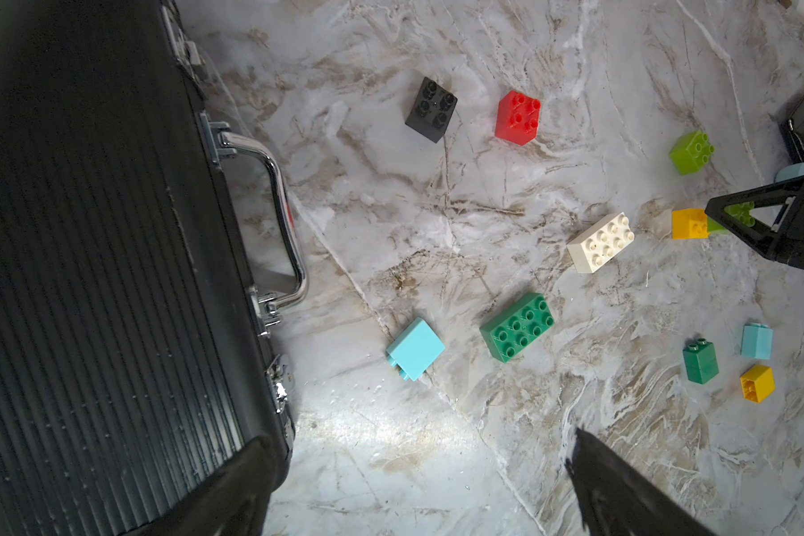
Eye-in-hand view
Compared with the spot now at the image centre, does the black case near (134, 356) slip out of the picture earlier or later when the camera turns left? later
If a printed copy of the photo were rotated by 180 degrees once, where would the yellow brick near (688, 220) be, left or right? left
